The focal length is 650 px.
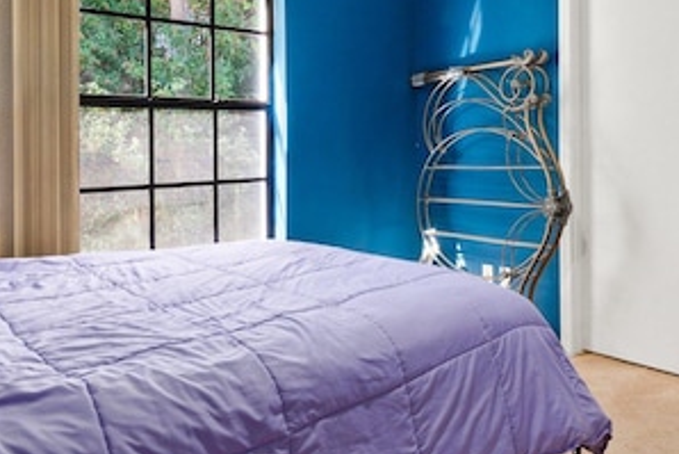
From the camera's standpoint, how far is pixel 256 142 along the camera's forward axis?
349 cm

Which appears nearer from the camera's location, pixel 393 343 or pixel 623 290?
pixel 393 343

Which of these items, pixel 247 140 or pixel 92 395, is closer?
pixel 92 395

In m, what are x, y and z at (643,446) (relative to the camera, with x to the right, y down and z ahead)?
(1.11, 0.78, 2.41)

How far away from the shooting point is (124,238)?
3099mm

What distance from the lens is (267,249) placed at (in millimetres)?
2540

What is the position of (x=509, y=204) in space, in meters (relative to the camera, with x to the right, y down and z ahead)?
(0.94, -0.14, 3.49)

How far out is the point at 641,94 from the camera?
2.96 meters

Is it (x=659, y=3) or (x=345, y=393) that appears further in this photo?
(x=659, y=3)

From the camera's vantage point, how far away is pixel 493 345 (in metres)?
1.76

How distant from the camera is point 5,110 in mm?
2583

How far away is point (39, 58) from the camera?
2611 mm

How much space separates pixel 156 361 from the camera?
1.34 meters

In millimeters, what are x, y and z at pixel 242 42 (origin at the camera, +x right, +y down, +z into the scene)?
(-500, -977, 3336)

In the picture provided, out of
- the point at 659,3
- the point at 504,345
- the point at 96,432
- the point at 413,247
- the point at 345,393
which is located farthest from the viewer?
the point at 413,247

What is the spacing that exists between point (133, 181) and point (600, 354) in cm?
247

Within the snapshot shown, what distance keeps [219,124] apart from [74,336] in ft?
6.49

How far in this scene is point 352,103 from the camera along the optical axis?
3.67m

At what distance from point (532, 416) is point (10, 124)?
85.1 inches

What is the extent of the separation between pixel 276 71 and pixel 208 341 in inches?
88.2

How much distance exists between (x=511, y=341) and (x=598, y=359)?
178 centimetres

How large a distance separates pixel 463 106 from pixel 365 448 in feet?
8.62

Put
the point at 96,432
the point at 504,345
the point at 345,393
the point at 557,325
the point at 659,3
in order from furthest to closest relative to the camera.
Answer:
the point at 557,325 > the point at 659,3 > the point at 504,345 > the point at 345,393 > the point at 96,432
